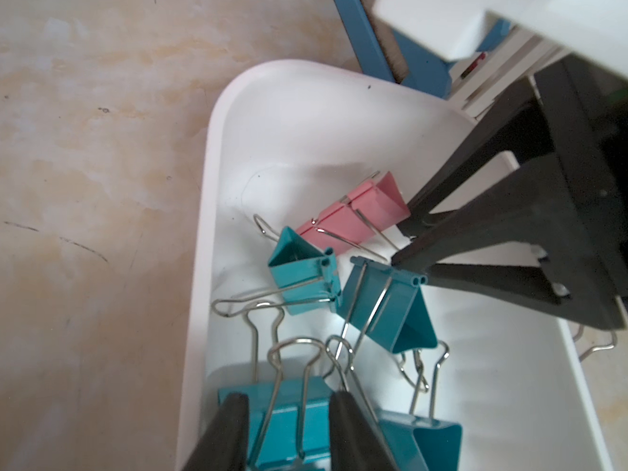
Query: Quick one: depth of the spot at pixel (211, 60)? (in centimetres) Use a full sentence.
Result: The spot at pixel (211, 60) appears at a camera distance of 21.2 cm.
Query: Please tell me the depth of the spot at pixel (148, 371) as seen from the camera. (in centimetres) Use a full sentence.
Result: Relative to the camera, the spot at pixel (148, 371) sits at a depth of 13.9 cm.
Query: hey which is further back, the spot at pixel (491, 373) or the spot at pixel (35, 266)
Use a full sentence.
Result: Of the spot at pixel (491, 373) and the spot at pixel (35, 266), the one with the larger depth is the spot at pixel (491, 373).
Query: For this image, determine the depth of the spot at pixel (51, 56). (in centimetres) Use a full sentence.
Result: The spot at pixel (51, 56) appears at a camera distance of 16.8 cm.
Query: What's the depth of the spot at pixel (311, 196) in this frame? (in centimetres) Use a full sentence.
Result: The range from the camera to the spot at pixel (311, 196) is 20.1 cm.
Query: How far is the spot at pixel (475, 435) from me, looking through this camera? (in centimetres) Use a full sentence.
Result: The spot at pixel (475, 435) has a depth from the camera of 18.4 cm.
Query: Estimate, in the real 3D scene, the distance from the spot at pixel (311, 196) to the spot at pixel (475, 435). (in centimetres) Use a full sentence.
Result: From the spot at pixel (311, 196) to the spot at pixel (475, 435) it is 15.3 cm.
